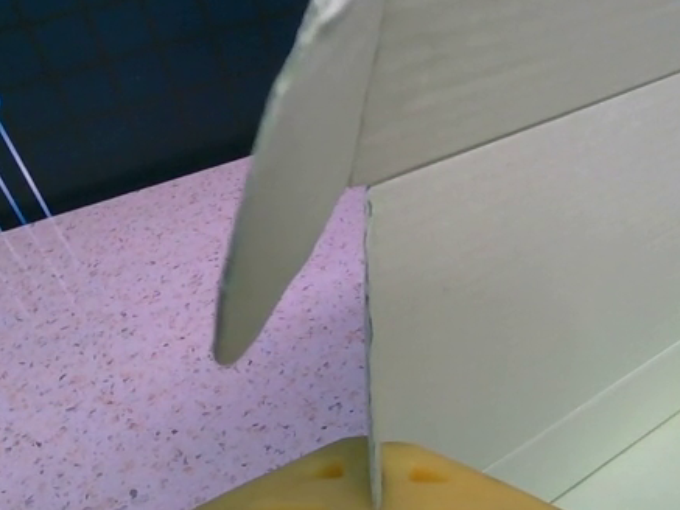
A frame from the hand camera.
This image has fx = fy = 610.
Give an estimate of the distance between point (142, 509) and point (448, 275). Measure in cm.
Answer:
Approximately 19.5 cm.
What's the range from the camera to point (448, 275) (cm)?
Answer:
Approximately 9.2 cm.
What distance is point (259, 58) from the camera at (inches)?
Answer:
Approximately 18.1 in.
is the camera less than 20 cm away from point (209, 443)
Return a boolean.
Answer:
False
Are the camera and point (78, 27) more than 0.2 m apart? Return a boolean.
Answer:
True
